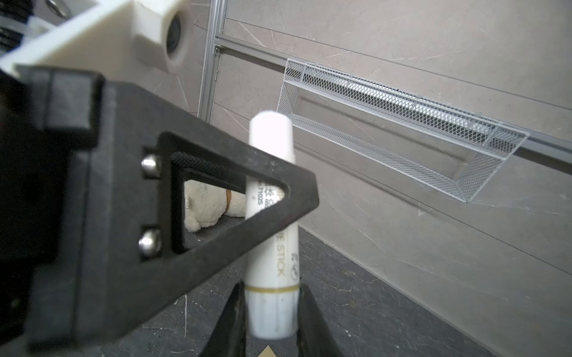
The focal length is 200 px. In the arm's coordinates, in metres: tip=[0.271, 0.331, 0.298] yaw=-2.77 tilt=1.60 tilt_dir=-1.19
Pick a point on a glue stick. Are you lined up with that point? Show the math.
Glue stick: pixel (270, 142)
Where the gripper would land if lowered vertically: (271, 292)
Error right in the picture ~ -0.018 m
Error up in the picture ~ 0.028 m
Picture right, in the arm's axes = (cos(yaw), sin(yaw)) = (cos(-2.77), sin(-2.77)) = (-0.932, -0.363)
Picture up, in the arm's axes = (-sin(yaw), cos(yaw)) = (0.363, -0.932)
Move = error right * picture right + error up * picture up = -0.018 * (-0.932, -0.363) + 0.028 * (0.363, -0.932) = (0.027, -0.020) m
New position = tip + move = (0.271, 0.331) + (0.027, -0.020) = (0.298, 0.311) m
Length of the move = sqrt(0.027**2 + (-0.020)**2) = 0.034 m
Lined up (within 0.02 m)? 0.034 >= 0.02, so no
